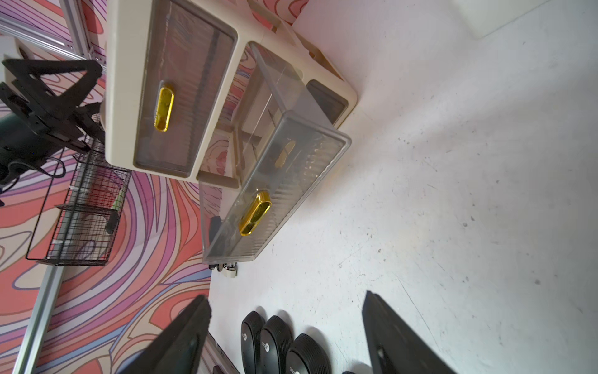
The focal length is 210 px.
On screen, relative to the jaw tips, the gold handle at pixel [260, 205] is higher.
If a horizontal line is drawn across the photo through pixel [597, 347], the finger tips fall above it.
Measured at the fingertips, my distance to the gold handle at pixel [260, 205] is 103 millimetres.
